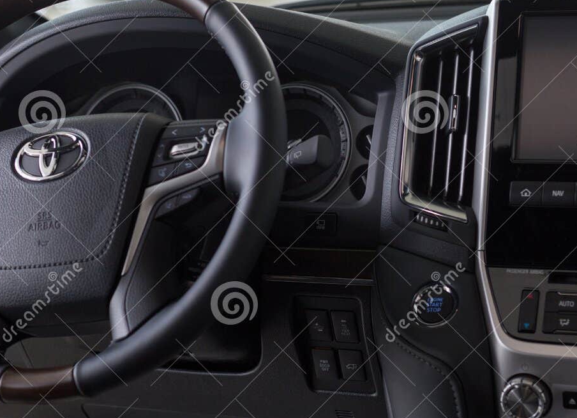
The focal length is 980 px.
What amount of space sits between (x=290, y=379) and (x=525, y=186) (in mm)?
552

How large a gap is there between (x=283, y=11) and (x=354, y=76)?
0.16m

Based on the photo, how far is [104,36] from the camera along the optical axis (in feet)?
5.59

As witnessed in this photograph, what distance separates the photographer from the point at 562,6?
143cm

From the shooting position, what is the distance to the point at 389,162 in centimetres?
157

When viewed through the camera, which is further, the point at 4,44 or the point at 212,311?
the point at 4,44

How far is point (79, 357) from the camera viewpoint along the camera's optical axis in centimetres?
184

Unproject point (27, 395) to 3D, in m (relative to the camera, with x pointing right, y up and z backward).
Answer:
(-0.33, -0.23, -1.23)

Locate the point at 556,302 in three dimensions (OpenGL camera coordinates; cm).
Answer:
(40, -14, -144)

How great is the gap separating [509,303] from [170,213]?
52 centimetres

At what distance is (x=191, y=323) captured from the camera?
1.25 m

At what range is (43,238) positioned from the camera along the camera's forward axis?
137 cm

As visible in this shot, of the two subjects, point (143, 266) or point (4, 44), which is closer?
point (143, 266)

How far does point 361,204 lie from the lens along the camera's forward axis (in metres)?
1.61

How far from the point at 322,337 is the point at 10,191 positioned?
0.58 meters

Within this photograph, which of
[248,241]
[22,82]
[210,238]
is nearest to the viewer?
[248,241]

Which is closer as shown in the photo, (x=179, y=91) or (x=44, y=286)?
(x=44, y=286)

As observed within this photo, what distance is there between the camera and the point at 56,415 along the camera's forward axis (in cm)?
196

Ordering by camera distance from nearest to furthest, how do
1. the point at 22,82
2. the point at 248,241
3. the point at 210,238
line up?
1. the point at 248,241
2. the point at 210,238
3. the point at 22,82

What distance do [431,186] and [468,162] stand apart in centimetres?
7

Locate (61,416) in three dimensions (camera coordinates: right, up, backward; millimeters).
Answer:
(-450, -411, -1954)

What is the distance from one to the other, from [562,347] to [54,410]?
3.35 ft

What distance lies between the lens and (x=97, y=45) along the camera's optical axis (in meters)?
1.73
